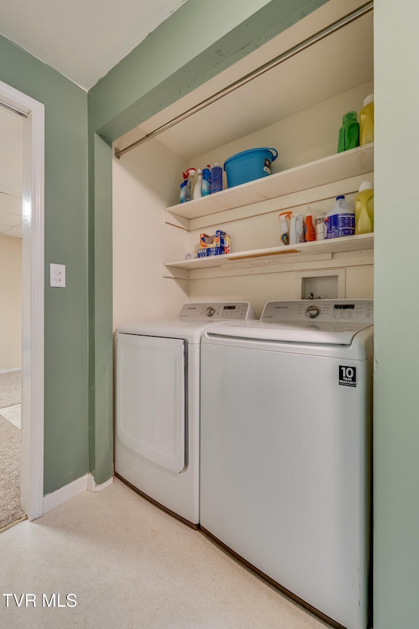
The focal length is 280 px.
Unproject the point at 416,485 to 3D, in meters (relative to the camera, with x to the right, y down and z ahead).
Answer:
(0.58, 0.48, 0.78)

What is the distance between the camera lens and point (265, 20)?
996 mm

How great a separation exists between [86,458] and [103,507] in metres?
0.29

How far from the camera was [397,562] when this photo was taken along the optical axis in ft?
2.67

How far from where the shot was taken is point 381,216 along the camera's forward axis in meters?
0.81

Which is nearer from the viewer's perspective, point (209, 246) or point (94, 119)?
point (94, 119)

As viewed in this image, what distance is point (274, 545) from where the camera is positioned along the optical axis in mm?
1080

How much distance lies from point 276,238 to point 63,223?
4.35 feet

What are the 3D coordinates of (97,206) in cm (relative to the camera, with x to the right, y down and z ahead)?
(-66, -64, 165)

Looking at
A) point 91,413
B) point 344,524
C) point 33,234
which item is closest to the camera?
point 344,524

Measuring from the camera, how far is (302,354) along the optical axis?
100 cm

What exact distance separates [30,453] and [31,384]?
0.36 m

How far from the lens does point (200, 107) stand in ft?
4.71

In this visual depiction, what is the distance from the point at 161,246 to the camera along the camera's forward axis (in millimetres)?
2158

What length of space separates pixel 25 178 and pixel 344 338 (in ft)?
5.71

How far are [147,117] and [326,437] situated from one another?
1.77 m

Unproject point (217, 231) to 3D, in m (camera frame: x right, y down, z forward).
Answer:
(0.06, -0.61, 2.04)

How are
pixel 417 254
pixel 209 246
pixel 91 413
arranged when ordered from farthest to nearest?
pixel 209 246 → pixel 91 413 → pixel 417 254

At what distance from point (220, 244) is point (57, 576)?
1948 millimetres

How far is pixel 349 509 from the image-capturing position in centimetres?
90

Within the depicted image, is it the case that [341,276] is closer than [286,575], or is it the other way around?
[286,575]

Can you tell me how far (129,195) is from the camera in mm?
1905

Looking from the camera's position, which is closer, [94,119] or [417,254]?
[417,254]
